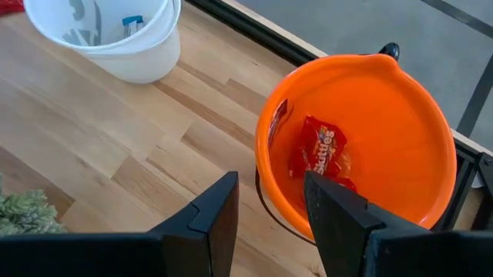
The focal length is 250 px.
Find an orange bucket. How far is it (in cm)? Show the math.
Location: (431, 155)
Edges: (255, 154), (452, 134)
Apparent span = √((452 - 255)² + (154 - 134)²) = 198 px
Physical span ≈ 17.0 cm
Distance from the camera = focal length · physical span / apparent span = 250 · 17.0 / 198 = 21.5 cm
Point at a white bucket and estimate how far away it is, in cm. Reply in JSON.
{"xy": [139, 61], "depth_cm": 28.0}
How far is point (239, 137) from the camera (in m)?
0.34
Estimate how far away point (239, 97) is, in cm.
35.5
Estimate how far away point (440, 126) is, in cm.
21.5
